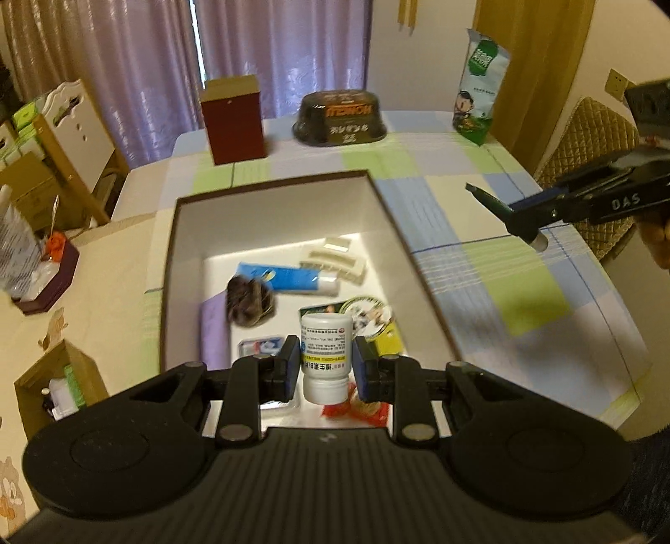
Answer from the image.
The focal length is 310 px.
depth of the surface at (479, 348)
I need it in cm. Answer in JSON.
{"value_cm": 35.8}

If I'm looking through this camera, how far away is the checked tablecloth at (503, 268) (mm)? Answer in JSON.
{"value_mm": 440}

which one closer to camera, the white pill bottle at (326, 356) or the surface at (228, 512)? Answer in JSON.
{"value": "surface at (228, 512)"}

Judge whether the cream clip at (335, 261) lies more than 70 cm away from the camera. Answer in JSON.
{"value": false}

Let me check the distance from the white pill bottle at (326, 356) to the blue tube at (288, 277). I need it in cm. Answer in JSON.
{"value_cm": 25.7}

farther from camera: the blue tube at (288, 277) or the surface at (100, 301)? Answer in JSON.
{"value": "surface at (100, 301)"}

